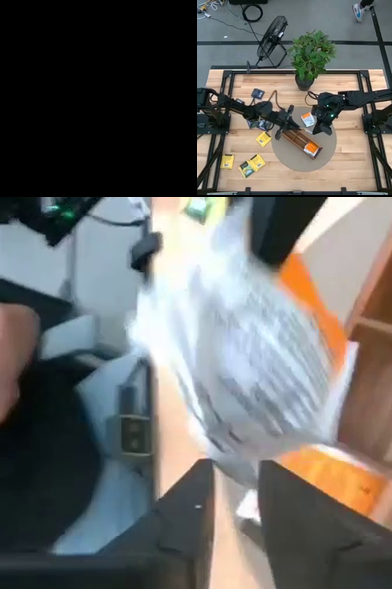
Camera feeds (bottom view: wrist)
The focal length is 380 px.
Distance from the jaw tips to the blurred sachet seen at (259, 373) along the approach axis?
1.1 centimetres
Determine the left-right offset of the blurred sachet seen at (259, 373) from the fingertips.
Right 0.6 centimetres
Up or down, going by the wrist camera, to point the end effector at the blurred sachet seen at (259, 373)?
Up
